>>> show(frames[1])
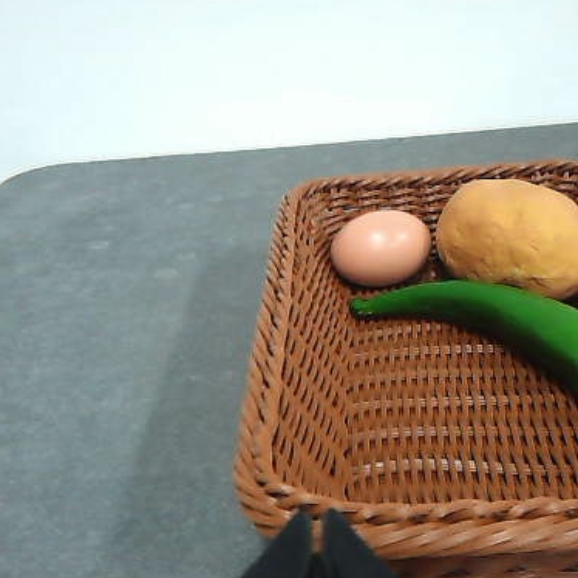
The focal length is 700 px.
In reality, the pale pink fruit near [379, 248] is 0.056 m wide.
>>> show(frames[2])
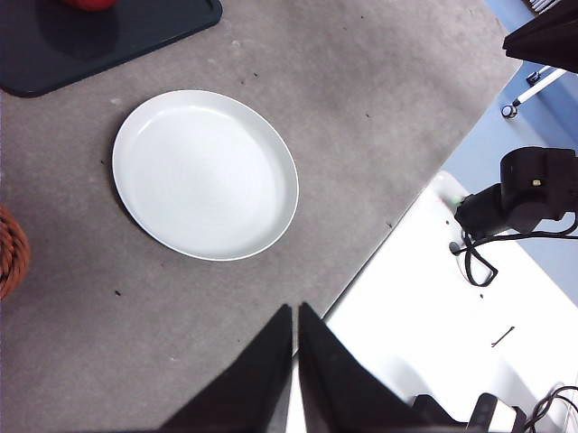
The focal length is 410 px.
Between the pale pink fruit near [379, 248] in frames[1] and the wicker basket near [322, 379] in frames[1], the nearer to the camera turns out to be the wicker basket.
